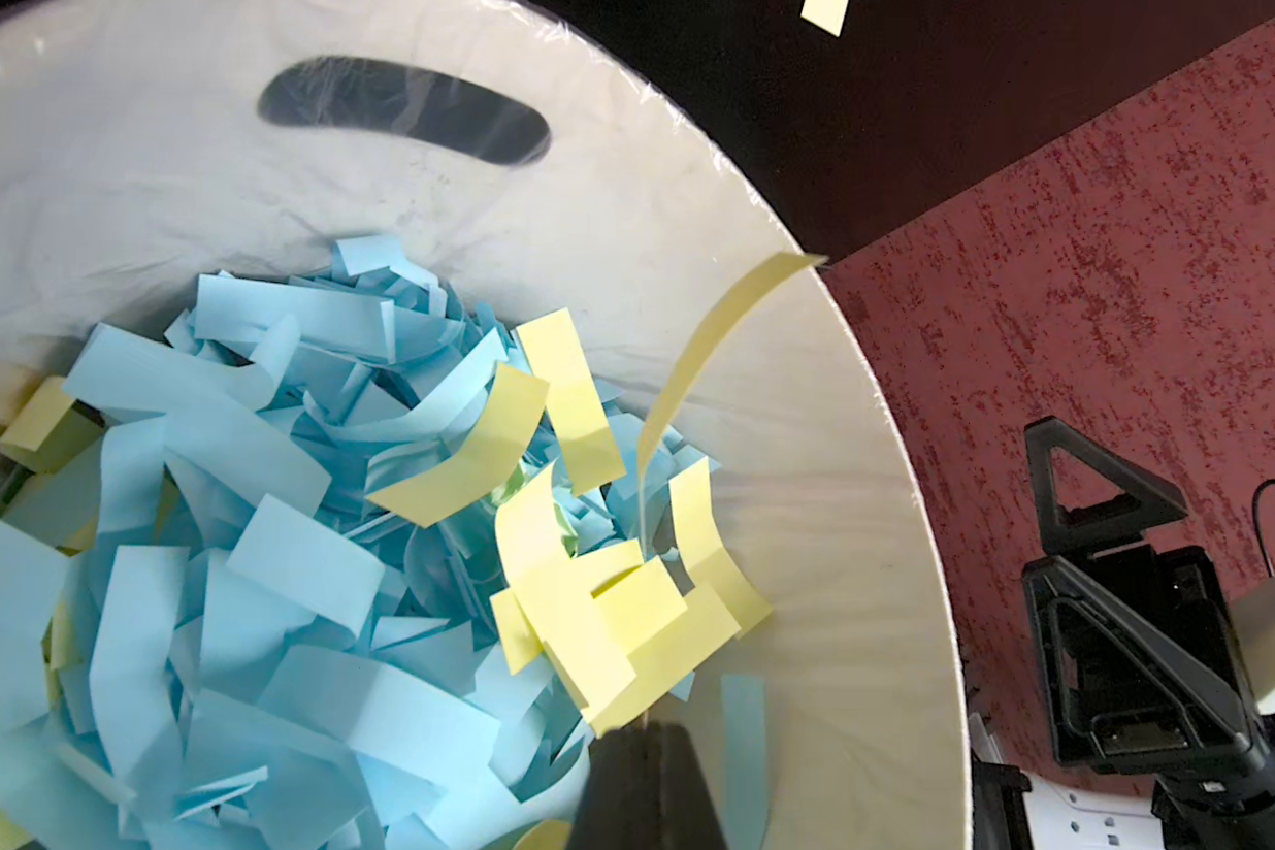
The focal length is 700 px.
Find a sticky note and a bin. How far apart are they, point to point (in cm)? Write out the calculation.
Sticky note: pixel (553, 351), depth ~ 24.5 cm
Bin: pixel (202, 115), depth ~ 16.1 cm
Difference across the image ~ 8.6 cm
Depth difference = 24.5 - 16.1 = 8.4 cm
Straight-line distance = sqrt(difference across the image**2 + depth difference**2) = sqrt(8.6**2 + 8.4**2) = 12.0 cm
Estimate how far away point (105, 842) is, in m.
0.14
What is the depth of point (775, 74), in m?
0.30
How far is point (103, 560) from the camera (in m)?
0.17
